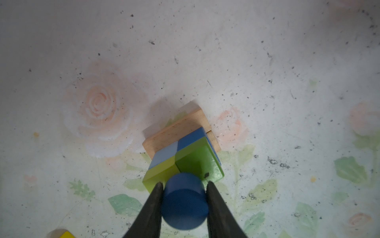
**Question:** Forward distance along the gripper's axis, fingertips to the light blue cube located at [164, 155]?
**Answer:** 35 mm in the pointing direction.

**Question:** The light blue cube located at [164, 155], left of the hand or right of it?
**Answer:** Easy: left.

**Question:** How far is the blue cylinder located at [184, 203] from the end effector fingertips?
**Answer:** 13 mm.

